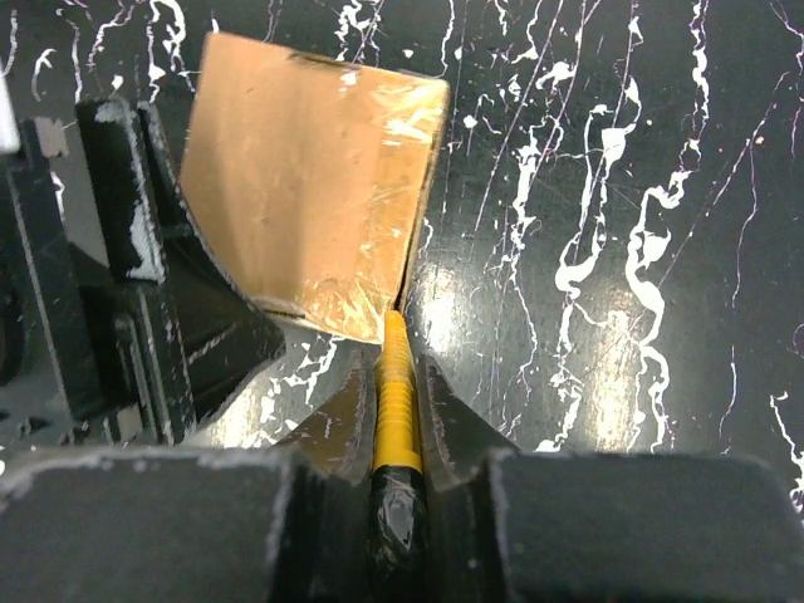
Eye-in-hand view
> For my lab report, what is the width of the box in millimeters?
104
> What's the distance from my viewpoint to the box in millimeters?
206
